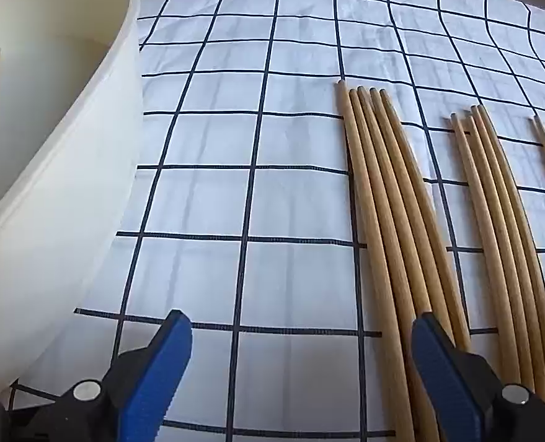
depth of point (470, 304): 14.4 centimetres
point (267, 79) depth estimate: 22.0 centimetres
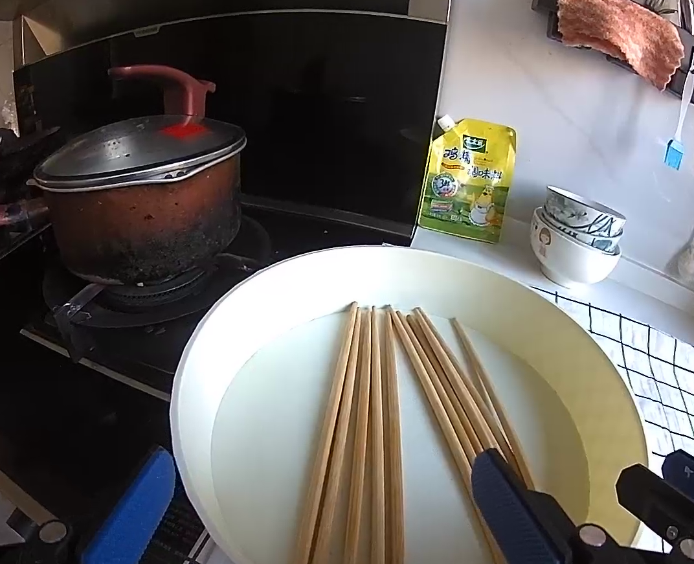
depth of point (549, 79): 46.2 centimetres
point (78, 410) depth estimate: 24.5 centimetres
